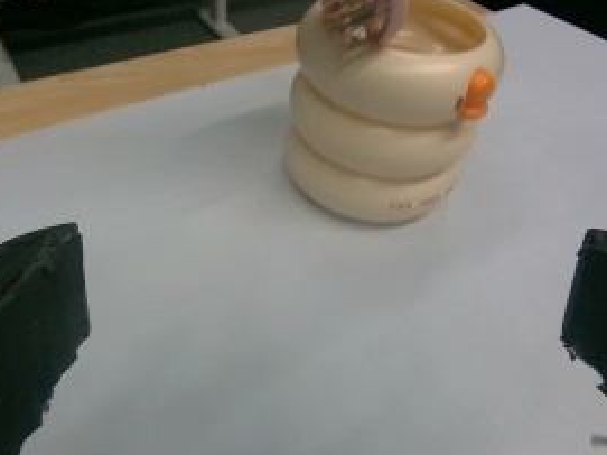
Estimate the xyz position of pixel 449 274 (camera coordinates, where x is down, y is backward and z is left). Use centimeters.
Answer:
(2.5, -25.9, -7.6)

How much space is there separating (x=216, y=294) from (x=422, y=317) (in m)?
0.100

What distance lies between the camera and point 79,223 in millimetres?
252

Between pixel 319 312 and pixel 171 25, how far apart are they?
5.940ft

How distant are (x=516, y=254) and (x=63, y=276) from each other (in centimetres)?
25.1

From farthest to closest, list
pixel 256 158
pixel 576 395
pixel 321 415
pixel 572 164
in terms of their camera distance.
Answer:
1. pixel 572 164
2. pixel 256 158
3. pixel 576 395
4. pixel 321 415

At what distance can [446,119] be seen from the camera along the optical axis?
227mm

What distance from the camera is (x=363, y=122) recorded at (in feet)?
0.763

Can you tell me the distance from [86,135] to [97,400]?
0.592ft

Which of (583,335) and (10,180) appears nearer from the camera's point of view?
(583,335)

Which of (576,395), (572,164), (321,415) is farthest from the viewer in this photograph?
(572,164)

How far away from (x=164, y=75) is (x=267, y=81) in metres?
0.095

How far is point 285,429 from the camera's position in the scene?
0.191 meters

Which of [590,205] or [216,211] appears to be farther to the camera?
[590,205]

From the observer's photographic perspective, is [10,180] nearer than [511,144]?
Yes

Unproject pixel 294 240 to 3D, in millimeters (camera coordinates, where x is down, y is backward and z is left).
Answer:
(7, -261, 5)

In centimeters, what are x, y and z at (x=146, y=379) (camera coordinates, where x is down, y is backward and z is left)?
(6.3, -19.7, 6.5)

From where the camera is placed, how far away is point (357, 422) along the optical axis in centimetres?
19.7

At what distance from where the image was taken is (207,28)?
1801 mm

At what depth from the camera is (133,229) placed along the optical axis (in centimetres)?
25.3

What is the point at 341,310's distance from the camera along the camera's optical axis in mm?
234

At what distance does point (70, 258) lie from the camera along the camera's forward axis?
3.19 inches

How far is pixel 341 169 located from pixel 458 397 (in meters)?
0.121
